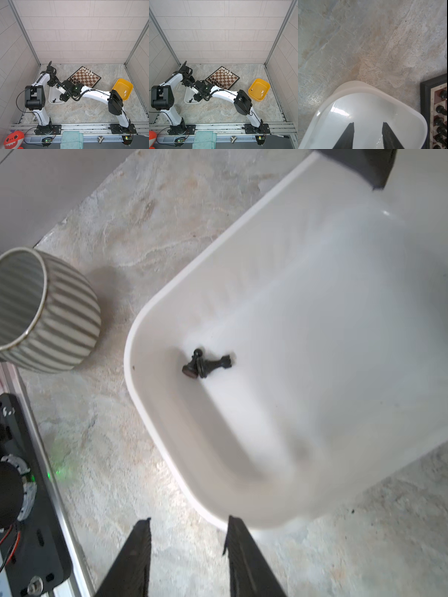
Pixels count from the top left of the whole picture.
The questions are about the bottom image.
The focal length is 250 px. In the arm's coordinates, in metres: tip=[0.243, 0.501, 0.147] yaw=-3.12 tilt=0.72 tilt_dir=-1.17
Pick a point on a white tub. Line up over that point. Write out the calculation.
White tub: at (149, 397)
Where the gripper would land: (230, 484)
Error right in the picture ≈ -0.049 m
Error up in the picture ≈ 0.061 m
Picture right, in the arm's axes = (cos(yaw), sin(yaw)) = (cos(-3.12), sin(-3.12)) = (-1.000, -0.022)
Picture up, in the arm's axes = (-sin(yaw), cos(yaw)) = (0.022, -1.000)
Move = error right × picture right + error up × picture up = -0.049 × (-1.000, -0.022) + 0.061 × (0.022, -1.000) = (0.050, -0.060) m
New position = tip + move = (0.243, 0.501) + (0.050, -0.060) = (0.293, 0.441) m
Distance to move = √(0.050² + (-0.060)²) = 0.078 m
Lined up already (within 0.02 m)? 0.078 ≥ 0.02, so no
